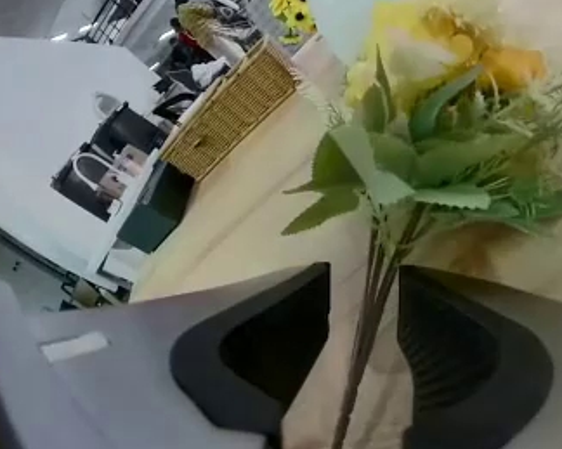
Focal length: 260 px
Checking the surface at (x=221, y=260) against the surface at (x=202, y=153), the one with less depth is the surface at (x=221, y=260).
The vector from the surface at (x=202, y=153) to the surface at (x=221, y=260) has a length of 256 mm.
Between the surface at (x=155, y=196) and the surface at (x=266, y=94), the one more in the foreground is the surface at (x=266, y=94).
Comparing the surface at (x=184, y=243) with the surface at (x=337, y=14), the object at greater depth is the surface at (x=184, y=243).
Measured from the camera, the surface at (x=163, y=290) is 460 mm away.
